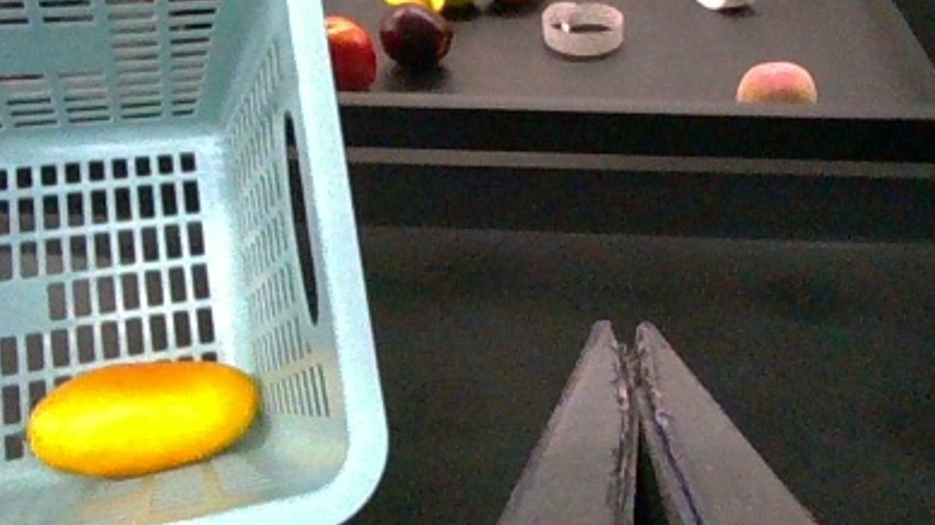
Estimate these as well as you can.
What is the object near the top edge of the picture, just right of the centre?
A whitish, translucent ring
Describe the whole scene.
A light-blue plastic basket on the left holds a yellow-orange fruit, and a closed two-fingered gripper points up from the bottom. Several more fruits and other small items sit on a dark surface along the top.
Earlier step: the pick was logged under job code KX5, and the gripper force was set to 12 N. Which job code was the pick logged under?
The pick was logged under job code KX5.
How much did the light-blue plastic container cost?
The photo can't tell me what it cost.
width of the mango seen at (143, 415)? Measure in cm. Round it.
Around 6cm, I'd say.
